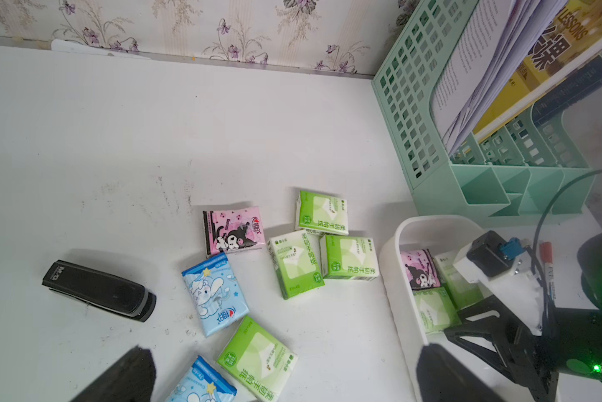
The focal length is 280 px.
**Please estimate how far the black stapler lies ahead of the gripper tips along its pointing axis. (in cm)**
14.9 cm

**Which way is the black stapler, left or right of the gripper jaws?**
left

